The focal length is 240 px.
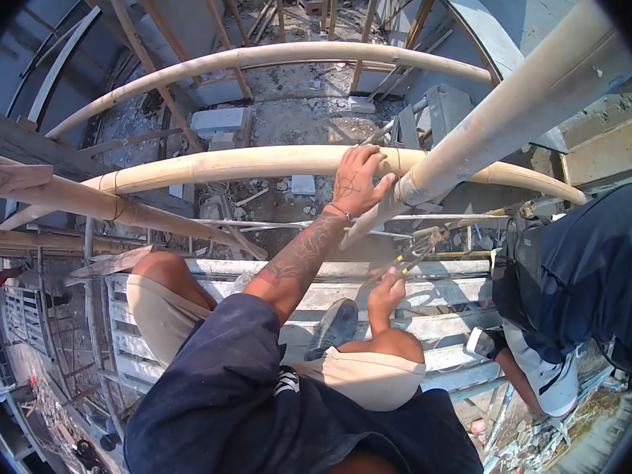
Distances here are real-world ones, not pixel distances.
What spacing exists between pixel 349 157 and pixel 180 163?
0.348 meters

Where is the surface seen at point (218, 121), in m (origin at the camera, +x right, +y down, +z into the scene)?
(-0.975, -1.169, 2.120)

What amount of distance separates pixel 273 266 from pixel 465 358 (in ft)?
2.480

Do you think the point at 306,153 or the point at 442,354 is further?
the point at 442,354

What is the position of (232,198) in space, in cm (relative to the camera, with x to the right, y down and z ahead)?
(-95.5, -44.8, 265.8)

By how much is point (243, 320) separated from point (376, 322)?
30.5 cm

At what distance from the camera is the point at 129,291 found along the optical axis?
25.3 centimetres

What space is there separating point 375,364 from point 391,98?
332.0cm

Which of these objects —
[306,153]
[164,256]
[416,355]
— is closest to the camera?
[416,355]

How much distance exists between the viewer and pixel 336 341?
595mm

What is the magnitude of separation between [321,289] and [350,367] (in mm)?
389

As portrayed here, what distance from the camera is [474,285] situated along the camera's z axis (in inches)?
26.86

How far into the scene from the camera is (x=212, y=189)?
2.662 meters

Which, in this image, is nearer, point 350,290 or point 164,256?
point 164,256

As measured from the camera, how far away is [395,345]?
26.4 centimetres

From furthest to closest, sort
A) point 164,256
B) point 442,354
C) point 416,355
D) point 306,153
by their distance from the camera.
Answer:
point 442,354, point 306,153, point 164,256, point 416,355

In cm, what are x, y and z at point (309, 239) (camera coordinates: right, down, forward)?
(-1.1, 0.4, 38.0)

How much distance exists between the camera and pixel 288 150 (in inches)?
17.64

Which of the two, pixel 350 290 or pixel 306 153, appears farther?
pixel 350 290

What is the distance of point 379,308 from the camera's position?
1.508ft

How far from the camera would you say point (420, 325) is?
0.658 metres

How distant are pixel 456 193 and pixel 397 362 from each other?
75.11 inches

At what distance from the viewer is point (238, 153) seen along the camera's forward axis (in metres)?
0.441
